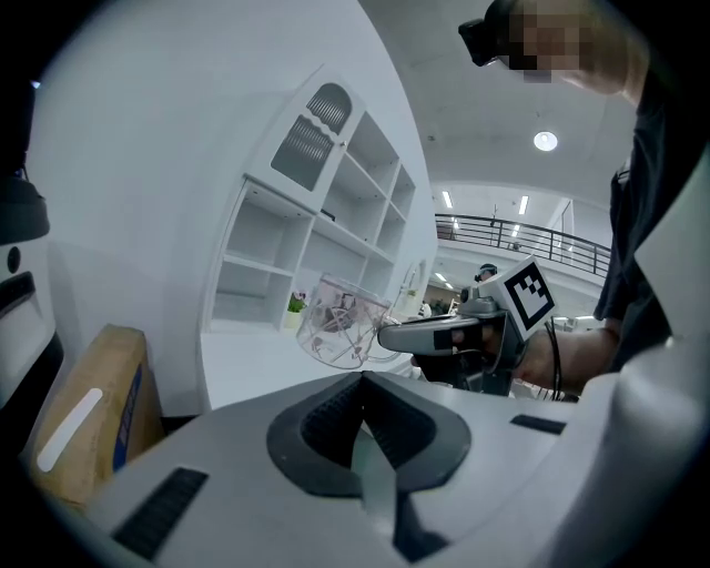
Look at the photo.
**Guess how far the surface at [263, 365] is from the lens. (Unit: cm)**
about 41.0 centimeters

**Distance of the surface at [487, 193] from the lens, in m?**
about 3.822 meters

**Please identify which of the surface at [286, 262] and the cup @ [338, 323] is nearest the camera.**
the cup @ [338, 323]

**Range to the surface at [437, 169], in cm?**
about 394.1 centimeters

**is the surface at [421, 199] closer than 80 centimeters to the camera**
no

